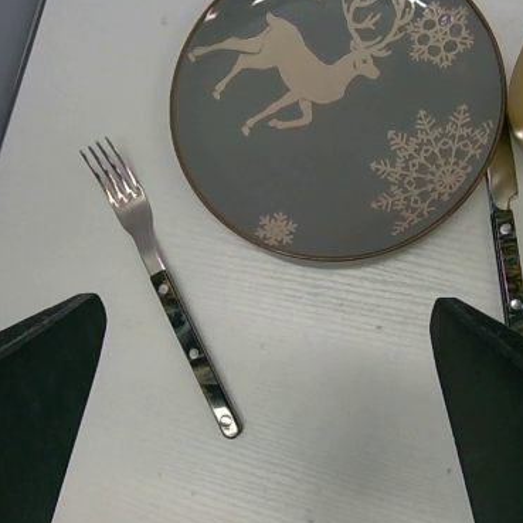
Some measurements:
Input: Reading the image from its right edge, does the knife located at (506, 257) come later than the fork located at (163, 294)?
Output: no
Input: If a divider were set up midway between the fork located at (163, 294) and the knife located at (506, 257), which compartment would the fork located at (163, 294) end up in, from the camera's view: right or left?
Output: left
